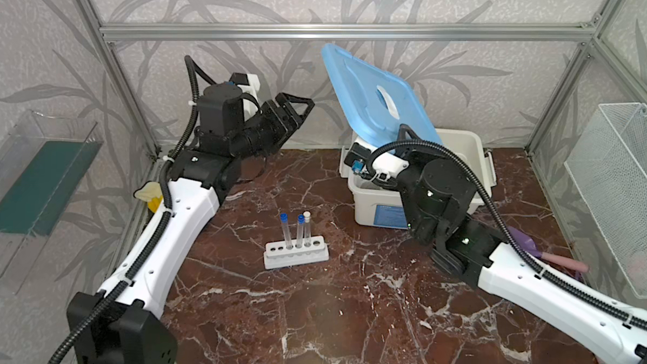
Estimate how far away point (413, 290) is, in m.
0.95
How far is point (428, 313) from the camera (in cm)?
91.4
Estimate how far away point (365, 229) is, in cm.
104.7
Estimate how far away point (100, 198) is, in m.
1.02
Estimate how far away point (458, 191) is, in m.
0.50
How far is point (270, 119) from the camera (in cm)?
67.4
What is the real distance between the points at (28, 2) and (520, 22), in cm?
107.8
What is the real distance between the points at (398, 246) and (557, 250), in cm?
40.9
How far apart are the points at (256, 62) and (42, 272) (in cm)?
68.8
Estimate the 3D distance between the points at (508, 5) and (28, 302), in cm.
122.3
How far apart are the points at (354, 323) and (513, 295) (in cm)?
46.0
